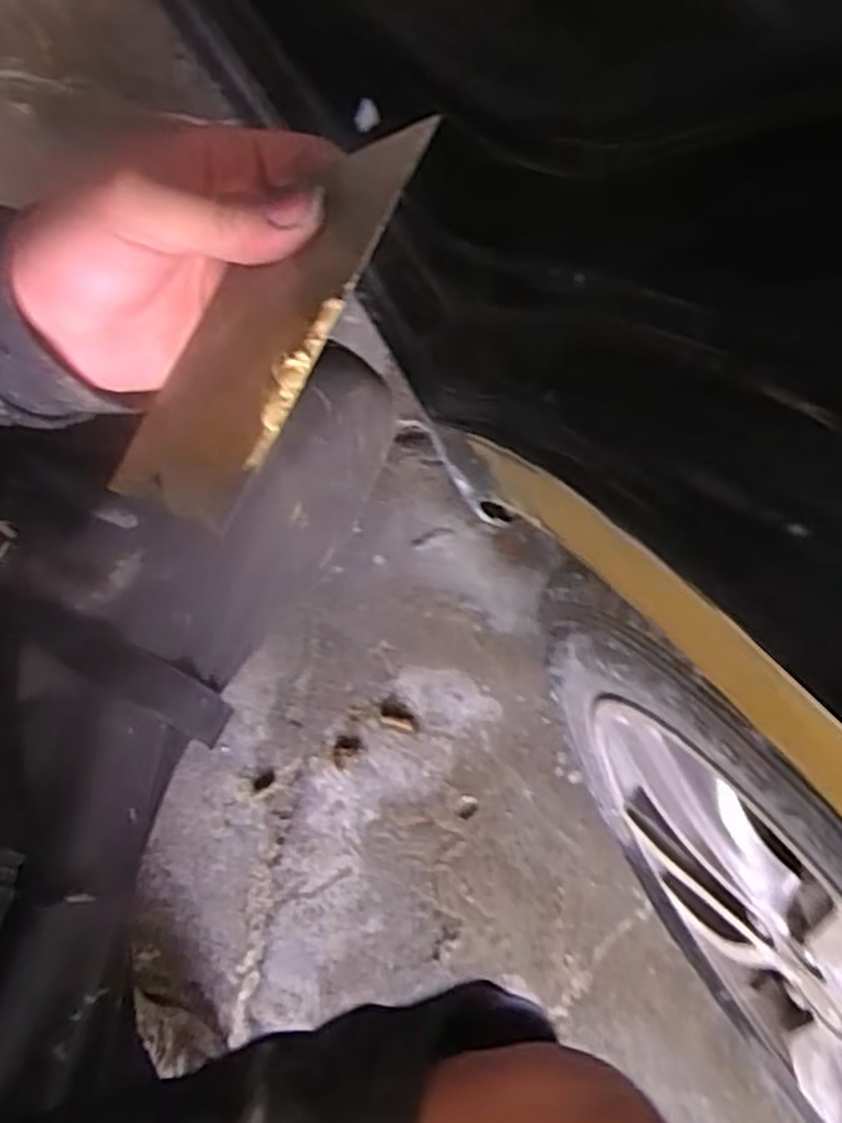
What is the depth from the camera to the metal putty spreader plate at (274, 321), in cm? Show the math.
Edge pixels: (423, 120), (193, 522)
Real span across the line of sight ≈ 15.2 cm
Apparent span = √((423 − 193)² + (522 − 120)²) = 463 px
Focal length ≈ 820 px
Distance from the camera = focal length × real span ÷ apparent span = 820 × 15.2 ÷ 463 = 26.9 cm
